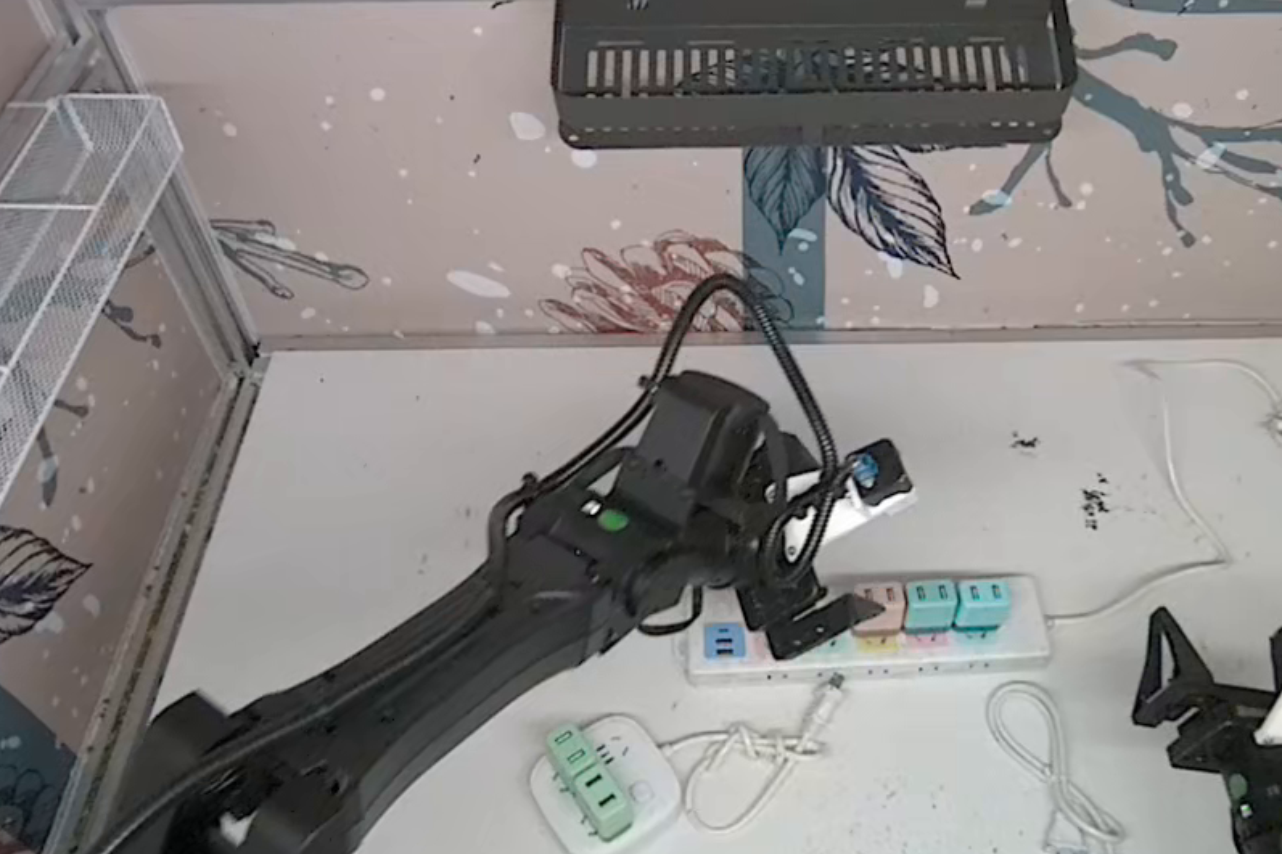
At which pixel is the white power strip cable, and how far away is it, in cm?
(1158, 520), 108.3 cm
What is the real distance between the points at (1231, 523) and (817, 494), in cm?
55.8
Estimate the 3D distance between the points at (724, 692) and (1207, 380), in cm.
59.2
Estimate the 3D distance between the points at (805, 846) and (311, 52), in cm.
78.5
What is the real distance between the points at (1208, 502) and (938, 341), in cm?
32.5
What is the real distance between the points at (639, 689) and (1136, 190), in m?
0.676
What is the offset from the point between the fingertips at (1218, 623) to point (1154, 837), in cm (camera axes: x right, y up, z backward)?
-2.1, -17.2, -6.6
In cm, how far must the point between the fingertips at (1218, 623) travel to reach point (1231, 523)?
29.3
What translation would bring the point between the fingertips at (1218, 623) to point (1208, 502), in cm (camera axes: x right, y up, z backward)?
10.5, 6.9, -27.5
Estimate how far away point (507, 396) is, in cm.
120.6
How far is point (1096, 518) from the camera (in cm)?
108.2
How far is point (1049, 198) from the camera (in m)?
1.164
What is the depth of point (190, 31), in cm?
100.5
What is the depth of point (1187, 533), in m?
1.076
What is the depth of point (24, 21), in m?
0.941
